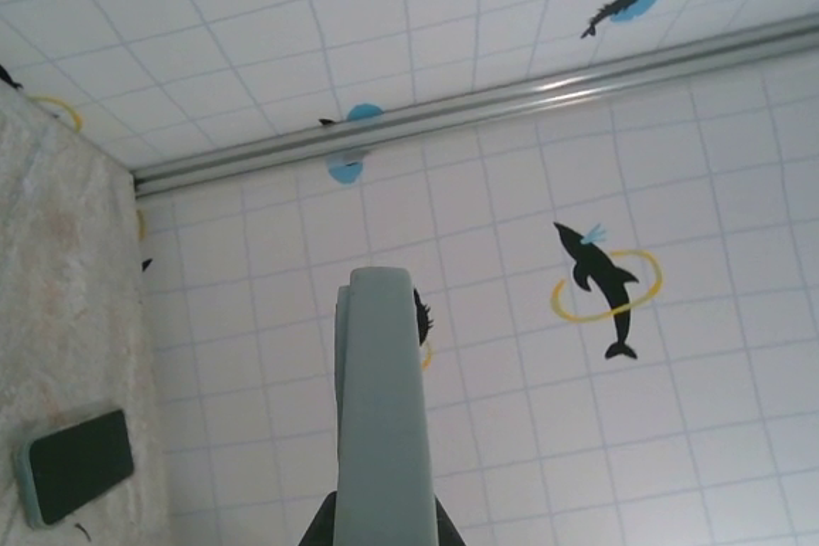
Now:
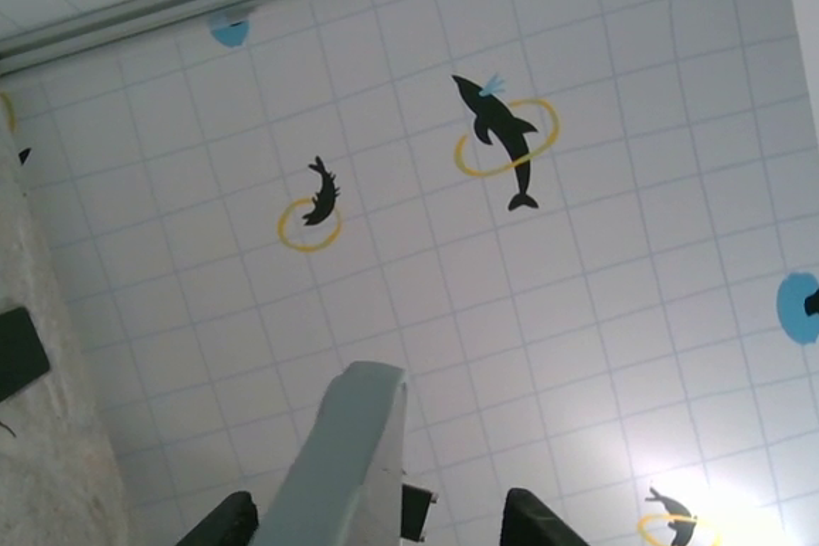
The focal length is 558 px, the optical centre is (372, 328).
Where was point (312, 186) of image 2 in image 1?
[406, 316]
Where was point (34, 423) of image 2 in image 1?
[109, 527]
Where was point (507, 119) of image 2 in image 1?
[608, 268]
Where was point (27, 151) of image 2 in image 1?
[149, 261]
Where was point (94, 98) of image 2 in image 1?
[215, 219]
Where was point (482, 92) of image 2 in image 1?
[583, 240]
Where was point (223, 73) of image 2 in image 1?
[334, 205]
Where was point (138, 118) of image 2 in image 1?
[251, 240]
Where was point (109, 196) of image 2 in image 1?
[214, 307]
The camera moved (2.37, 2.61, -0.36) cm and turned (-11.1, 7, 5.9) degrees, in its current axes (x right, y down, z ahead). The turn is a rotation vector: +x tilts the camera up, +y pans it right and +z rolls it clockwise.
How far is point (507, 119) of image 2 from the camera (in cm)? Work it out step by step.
Match in image 1: (608, 268)
Lens distortion: small
With the camera's turn undone = (608, 268) rotated by (11.1, -7, -5.9) degrees = (527, 139)
Parallax in x = 527 - 507 = 20 px
Pixels from centre = 527 - 372 = 155 px
Depth = (focal length * move right - pixels from centre * move ahead) / parallax = (558 * 2.37 - 155 * (-0.36)) / 20 = (1322.46 - (-55.8)) / 20 = 1378.26 / 20 = 68.9 cm
